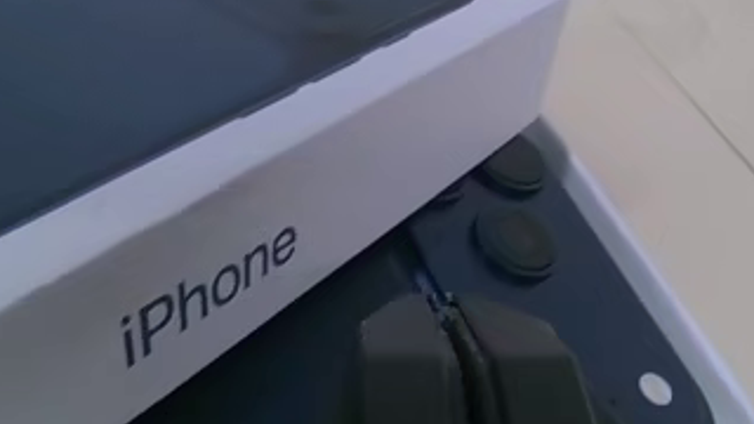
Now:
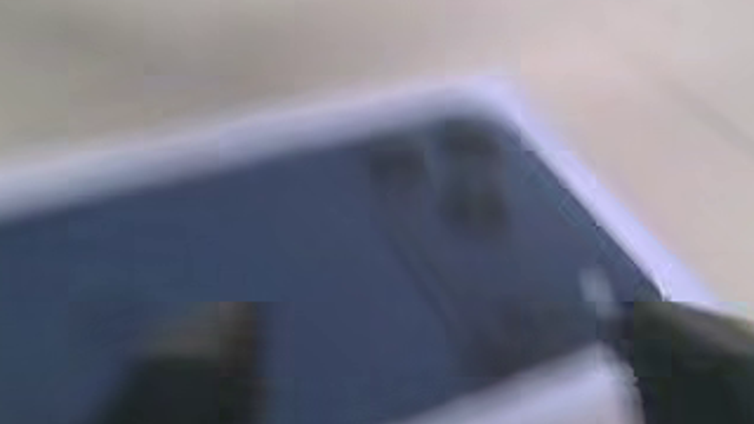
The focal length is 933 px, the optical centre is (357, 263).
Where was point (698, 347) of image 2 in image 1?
on the gripper
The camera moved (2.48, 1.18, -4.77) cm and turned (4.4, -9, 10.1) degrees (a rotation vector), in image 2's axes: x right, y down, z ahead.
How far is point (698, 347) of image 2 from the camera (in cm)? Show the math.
Same point in image 1: it moves with the camera, so can't triangulate
Estimated depth ≈ 8.1 cm
